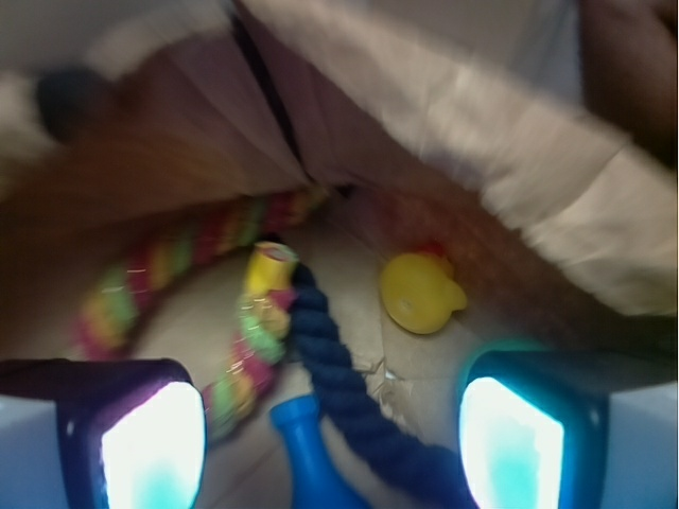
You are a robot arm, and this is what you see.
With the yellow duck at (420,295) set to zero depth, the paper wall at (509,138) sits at -7.0 cm.
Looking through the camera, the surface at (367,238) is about 15.4 cm away.
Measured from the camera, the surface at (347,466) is 11.3 cm away.
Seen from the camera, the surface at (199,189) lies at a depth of 11.0 cm.
